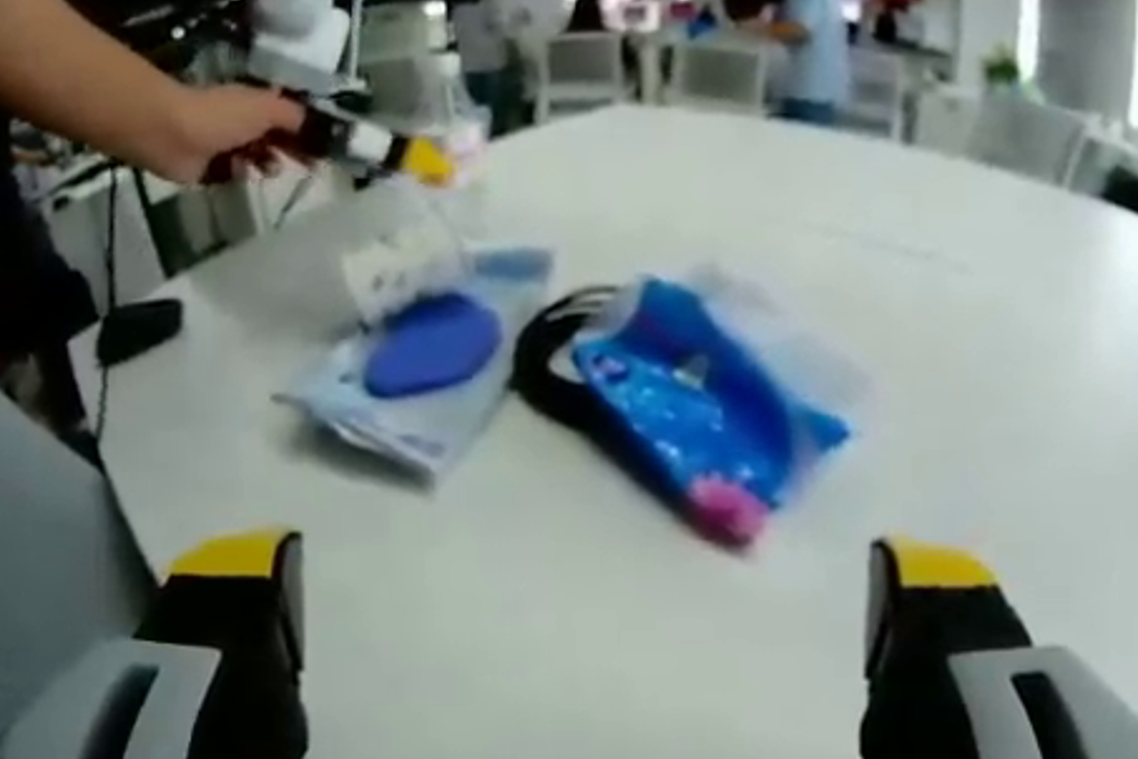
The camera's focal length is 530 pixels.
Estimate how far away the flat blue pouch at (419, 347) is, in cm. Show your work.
Physical size: about 9.1 cm
Endpoints: (366, 362), (502, 325)
Size in pixels = sqrt((502 - 366)^2 + (362 - 325)^2) = 141 px
Depth = focal length * physical size / size in pixels = 530 * 9.1 / 141 = 34.2 cm
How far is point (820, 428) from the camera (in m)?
0.21
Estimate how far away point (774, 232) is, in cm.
49.7
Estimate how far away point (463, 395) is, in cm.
29.4
